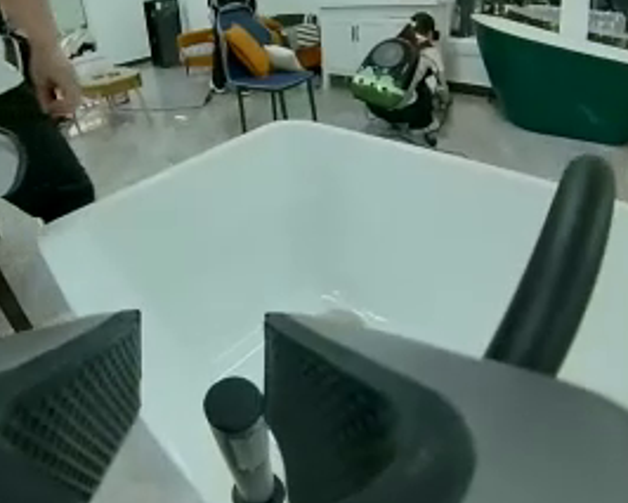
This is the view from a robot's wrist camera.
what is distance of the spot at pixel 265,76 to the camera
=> 187 cm
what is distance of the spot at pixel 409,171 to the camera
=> 79 cm
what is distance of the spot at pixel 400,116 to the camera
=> 211 cm
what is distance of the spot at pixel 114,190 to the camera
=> 174 cm
